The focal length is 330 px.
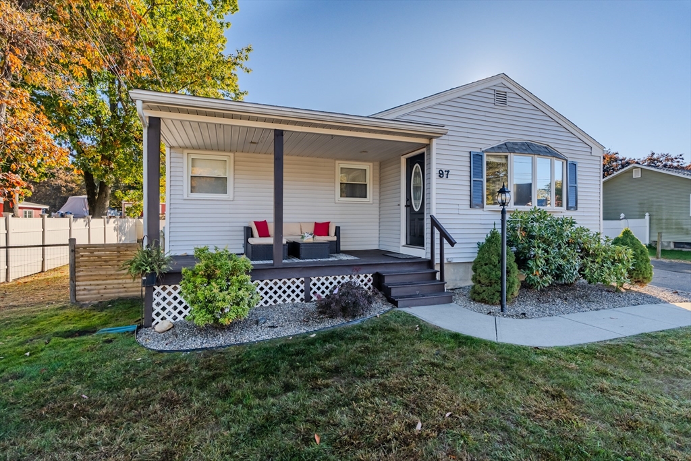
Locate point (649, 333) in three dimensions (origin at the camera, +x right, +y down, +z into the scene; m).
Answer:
(4.05, 1.37, 4.33)

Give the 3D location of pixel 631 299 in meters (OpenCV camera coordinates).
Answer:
(5.40, 1.30, 6.14)

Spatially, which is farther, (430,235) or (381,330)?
(430,235)

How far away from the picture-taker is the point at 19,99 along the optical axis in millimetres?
6355

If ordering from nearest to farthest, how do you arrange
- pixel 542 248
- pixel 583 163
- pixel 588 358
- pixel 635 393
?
pixel 635 393, pixel 588 358, pixel 542 248, pixel 583 163

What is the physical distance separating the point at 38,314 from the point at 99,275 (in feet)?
3.84

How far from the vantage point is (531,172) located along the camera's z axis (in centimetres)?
729

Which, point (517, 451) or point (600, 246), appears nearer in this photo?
point (517, 451)

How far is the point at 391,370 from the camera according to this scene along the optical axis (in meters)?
3.16

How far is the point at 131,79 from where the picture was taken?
10.6 metres

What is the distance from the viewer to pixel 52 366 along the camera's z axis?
332 cm

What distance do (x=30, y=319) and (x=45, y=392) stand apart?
3303 mm

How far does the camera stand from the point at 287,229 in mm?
7465

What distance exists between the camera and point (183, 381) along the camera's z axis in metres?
3.03

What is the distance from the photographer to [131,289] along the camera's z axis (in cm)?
666

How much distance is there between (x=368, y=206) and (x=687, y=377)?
6.16 m

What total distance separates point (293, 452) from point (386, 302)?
3720 mm

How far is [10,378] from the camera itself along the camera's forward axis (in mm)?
3082

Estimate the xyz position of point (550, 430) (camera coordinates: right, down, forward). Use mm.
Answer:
(1417, 1387, 2250)

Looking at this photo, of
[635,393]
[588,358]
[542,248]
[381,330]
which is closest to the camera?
[635,393]

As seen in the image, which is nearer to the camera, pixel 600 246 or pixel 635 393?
pixel 635 393

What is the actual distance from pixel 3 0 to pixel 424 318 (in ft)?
28.6

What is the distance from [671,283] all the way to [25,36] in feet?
48.4
